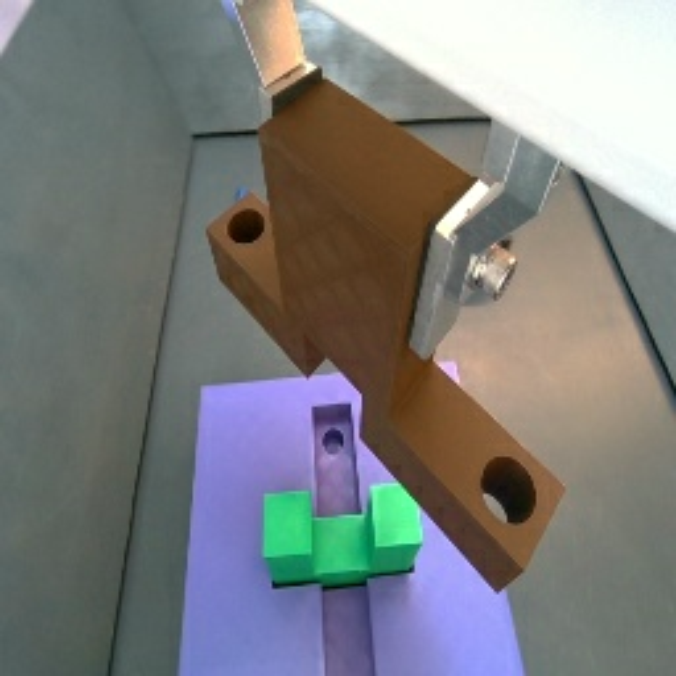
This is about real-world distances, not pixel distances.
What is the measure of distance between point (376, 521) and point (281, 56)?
205 mm

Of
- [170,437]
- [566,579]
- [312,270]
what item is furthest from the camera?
[170,437]

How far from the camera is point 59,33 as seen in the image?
473mm

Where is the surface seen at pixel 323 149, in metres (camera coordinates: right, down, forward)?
(-0.002, -0.048, 0.137)

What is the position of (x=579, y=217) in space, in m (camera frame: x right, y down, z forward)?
(0.323, -0.120, 0.530)

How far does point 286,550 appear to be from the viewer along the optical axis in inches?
10.09

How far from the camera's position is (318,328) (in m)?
0.184

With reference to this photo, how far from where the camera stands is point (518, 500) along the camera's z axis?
0.587 ft

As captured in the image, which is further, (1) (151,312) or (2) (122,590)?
(1) (151,312)

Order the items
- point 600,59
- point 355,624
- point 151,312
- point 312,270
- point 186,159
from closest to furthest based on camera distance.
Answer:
point 600,59 → point 312,270 → point 355,624 → point 151,312 → point 186,159

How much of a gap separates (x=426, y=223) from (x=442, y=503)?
9.7 cm

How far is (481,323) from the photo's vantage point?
46.1cm

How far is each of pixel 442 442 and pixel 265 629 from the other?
186 mm

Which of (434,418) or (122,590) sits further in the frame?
(122,590)

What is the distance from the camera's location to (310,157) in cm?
13.5

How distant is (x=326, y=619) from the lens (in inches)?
12.04

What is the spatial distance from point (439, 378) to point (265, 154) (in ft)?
0.341

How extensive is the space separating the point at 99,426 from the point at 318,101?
1.058 ft

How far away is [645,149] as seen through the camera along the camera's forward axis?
0.056 m

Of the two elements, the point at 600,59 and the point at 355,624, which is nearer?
the point at 600,59

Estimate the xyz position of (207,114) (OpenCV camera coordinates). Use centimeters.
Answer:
(-18.1, -25.1, 60.8)

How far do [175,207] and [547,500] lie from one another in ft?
1.646

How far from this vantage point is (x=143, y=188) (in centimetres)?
49.9
